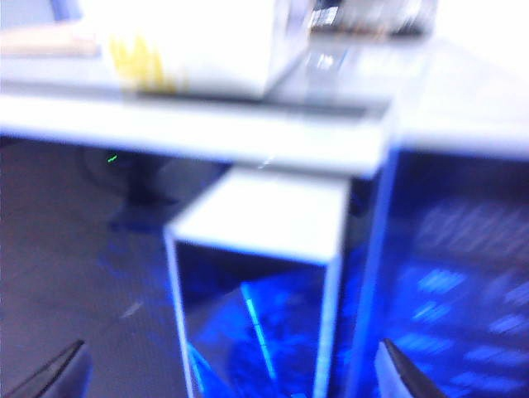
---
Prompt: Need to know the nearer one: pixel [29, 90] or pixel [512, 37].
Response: pixel [29, 90]

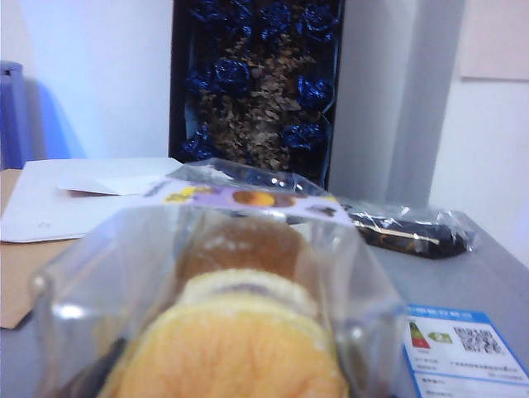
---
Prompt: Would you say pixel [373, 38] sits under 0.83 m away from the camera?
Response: Yes.

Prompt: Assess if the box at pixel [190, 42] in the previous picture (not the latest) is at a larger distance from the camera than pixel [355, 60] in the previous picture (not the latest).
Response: No.

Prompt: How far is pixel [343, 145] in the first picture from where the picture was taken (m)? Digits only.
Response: 0.118

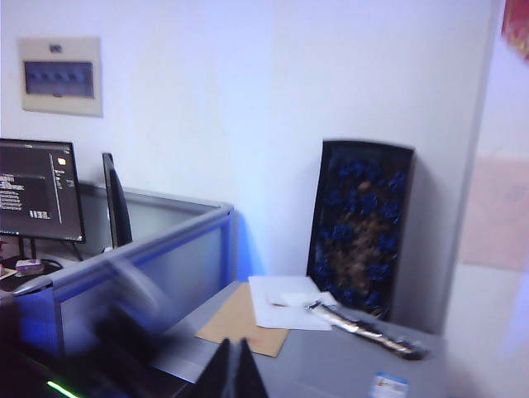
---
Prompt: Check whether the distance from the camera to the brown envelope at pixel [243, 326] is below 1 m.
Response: Yes.

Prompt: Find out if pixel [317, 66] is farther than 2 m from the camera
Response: No.

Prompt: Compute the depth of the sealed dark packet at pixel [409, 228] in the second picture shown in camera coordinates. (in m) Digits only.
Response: 0.241

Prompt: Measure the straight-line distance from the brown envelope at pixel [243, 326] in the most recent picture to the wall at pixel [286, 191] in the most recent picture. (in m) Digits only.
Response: 0.489

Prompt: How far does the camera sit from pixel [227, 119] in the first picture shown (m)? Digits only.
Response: 0.135

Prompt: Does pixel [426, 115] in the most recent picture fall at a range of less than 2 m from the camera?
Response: Yes.

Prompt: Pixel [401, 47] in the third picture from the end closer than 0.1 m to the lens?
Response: No.

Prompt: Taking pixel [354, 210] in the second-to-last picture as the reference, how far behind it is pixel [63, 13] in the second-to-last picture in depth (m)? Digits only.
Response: 0.318

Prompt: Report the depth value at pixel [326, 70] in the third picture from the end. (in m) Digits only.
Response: 0.210

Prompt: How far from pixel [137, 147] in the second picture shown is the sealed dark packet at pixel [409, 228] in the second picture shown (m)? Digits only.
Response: 0.529

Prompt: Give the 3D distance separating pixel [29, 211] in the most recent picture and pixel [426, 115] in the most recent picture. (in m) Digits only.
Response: 1.296

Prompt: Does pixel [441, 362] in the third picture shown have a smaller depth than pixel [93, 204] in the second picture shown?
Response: No.

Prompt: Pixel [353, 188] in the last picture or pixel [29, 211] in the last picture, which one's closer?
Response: pixel [353, 188] in the last picture

